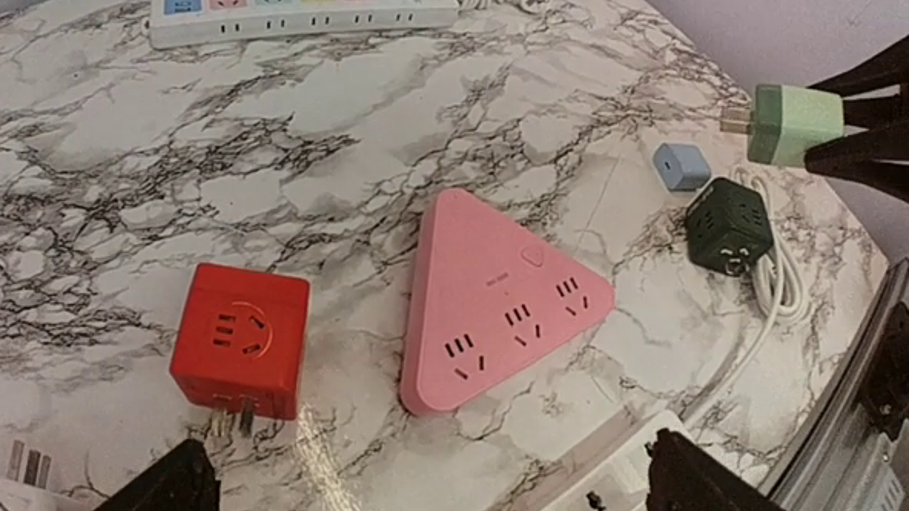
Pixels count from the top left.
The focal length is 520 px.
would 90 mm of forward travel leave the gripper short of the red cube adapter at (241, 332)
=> yes
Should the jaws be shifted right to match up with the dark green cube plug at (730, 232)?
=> yes
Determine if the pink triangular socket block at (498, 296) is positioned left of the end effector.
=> no
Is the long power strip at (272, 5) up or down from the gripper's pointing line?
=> up
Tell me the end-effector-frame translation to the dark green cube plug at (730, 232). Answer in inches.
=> 9 in to the right, then 3 in down, then 10 in forward
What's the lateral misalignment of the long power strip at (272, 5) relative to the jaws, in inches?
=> 6 in to the left
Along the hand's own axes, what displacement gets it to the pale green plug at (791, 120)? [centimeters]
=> 16 cm to the right, then 4 cm up, then 13 cm forward
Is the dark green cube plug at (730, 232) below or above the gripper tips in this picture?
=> above
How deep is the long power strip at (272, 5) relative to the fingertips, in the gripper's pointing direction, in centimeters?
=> ~40 cm
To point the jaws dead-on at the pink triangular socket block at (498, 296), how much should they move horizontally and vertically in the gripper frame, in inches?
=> 2 in to the right, then 3 in down
